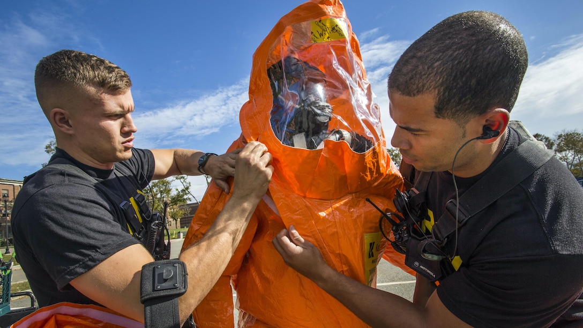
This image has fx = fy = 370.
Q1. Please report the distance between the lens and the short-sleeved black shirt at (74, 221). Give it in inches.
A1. 28.9 in.

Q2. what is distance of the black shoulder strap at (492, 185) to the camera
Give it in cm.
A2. 70.3 cm.

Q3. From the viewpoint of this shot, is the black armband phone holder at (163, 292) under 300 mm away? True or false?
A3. False.

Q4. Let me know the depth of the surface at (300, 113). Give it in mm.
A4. 898 mm.

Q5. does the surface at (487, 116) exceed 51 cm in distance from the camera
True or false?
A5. True.

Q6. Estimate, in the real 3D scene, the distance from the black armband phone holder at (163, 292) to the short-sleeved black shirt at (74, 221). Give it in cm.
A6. 23.0 cm.

